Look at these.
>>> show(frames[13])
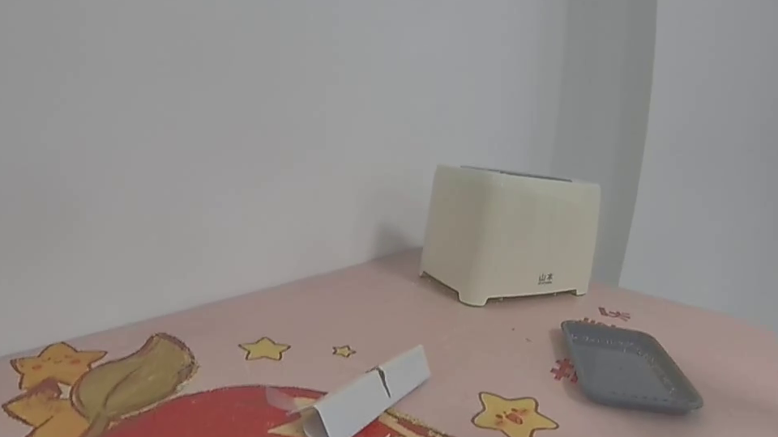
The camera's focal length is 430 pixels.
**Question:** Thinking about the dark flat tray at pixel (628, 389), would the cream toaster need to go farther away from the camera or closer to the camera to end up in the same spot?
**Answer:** Closer.

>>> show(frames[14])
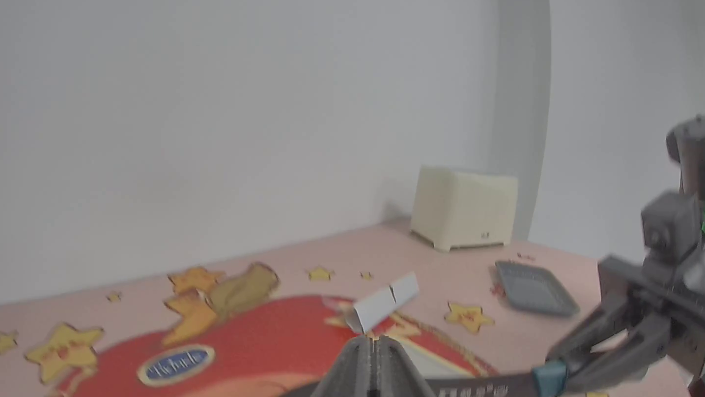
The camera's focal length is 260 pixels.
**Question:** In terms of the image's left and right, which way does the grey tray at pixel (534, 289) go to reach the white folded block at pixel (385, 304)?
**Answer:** Left.

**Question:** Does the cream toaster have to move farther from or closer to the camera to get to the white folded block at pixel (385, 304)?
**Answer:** Closer.

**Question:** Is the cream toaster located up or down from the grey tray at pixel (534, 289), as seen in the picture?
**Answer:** Up.

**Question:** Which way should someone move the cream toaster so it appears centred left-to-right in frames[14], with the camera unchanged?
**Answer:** Left.

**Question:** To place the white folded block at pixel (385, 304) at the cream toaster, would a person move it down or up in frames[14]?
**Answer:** Up.

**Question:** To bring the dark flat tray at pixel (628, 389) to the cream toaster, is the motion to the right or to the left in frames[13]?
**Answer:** Left.

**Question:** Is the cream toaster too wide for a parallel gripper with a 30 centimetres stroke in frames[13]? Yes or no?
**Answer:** No.

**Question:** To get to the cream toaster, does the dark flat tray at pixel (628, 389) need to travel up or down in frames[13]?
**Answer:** Up.

